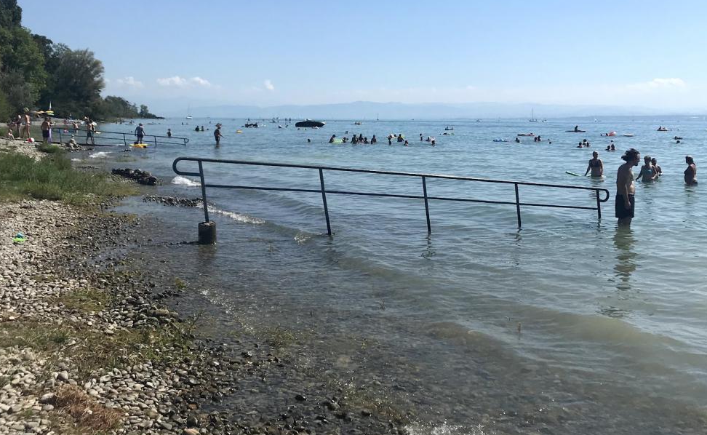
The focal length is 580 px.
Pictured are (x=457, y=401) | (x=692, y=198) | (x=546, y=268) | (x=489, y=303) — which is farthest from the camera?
(x=692, y=198)

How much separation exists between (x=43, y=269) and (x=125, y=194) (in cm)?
1007

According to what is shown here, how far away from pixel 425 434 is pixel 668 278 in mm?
7043

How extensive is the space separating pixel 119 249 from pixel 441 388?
7429mm

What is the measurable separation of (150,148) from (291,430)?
44084 mm

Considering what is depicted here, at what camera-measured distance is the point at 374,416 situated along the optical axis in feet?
16.5

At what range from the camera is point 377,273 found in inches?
395

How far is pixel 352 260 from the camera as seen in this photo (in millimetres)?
10997

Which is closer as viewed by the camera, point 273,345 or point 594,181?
point 273,345

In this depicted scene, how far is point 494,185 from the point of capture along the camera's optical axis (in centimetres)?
2682

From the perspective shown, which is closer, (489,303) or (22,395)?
(22,395)

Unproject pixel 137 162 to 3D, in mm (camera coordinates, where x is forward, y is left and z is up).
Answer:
(32764, 12021, 3068)

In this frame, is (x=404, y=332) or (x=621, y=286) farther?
(x=621, y=286)

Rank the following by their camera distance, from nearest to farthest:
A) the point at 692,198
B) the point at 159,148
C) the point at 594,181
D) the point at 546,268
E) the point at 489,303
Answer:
the point at 489,303
the point at 546,268
the point at 692,198
the point at 594,181
the point at 159,148

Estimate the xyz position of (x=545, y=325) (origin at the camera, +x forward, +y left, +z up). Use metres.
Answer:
(7.48, -2.53, -1.43)

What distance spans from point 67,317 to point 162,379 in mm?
2088

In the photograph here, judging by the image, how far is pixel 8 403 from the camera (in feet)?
15.5

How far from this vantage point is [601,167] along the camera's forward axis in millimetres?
26921

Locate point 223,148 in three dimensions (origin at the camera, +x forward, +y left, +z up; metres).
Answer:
(53.40, 11.86, 6.37)

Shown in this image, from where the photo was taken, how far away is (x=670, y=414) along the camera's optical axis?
519 cm

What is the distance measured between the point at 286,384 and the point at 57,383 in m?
1.99

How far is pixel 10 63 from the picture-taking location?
266 ft

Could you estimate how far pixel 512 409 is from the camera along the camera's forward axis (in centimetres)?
524
